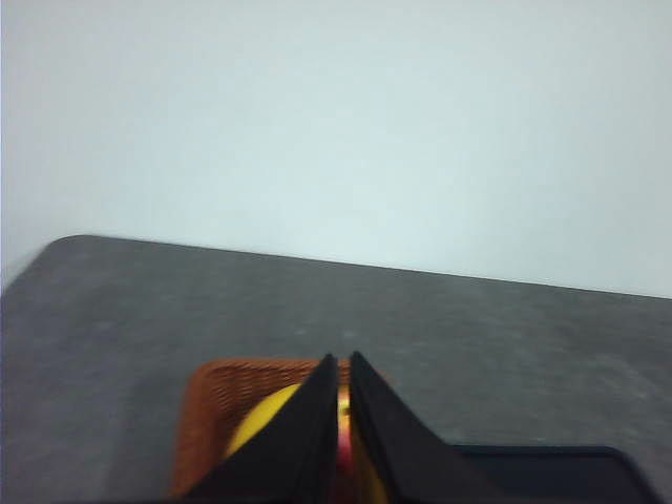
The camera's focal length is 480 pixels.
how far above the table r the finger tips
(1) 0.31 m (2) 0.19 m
(1) 0.31 m
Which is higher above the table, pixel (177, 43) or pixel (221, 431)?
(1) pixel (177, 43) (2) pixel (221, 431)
(1) pixel (177, 43)
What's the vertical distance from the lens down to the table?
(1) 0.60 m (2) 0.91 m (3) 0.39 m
(3) 0.39 m
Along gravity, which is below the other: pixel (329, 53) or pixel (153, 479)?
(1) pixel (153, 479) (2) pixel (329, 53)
(1) pixel (153, 479)
